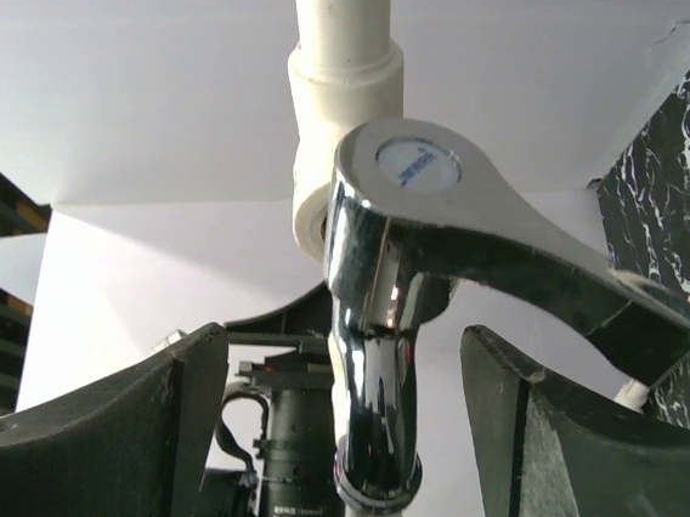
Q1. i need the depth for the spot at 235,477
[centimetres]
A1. Roughly 33 cm from the viewpoint.

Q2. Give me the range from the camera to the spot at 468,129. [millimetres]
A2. I'd say 756 mm.

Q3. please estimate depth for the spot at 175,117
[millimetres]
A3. Around 733 mm.

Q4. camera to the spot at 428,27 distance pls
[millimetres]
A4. That's 589 mm.

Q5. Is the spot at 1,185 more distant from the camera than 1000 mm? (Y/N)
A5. Y.

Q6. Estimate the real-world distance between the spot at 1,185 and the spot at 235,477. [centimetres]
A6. roughly 280 cm

